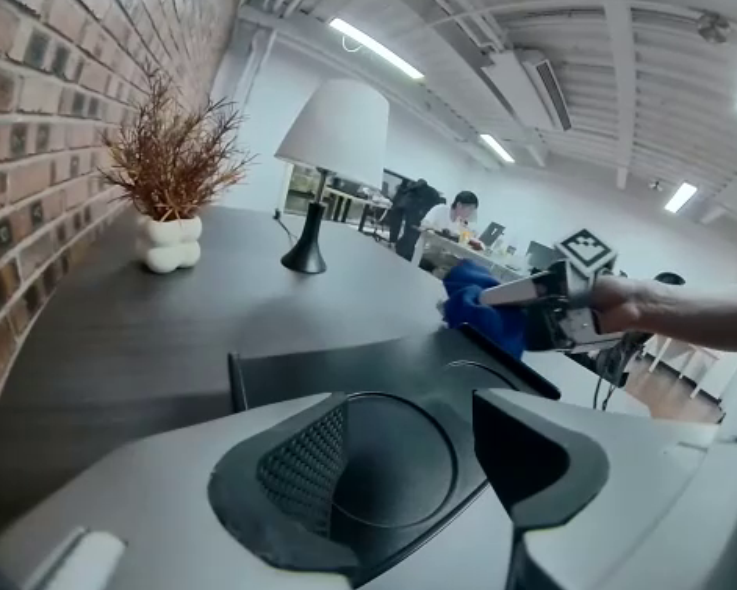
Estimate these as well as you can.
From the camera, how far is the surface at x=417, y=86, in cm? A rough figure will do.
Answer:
269 centimetres
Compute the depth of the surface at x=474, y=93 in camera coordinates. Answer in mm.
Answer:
2321 millimetres
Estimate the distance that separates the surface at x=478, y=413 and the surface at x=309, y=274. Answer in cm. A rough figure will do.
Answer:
44 centimetres
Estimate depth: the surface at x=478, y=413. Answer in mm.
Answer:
84 millimetres
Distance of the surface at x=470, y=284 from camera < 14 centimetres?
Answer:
no
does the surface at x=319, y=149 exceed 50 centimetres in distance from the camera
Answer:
no
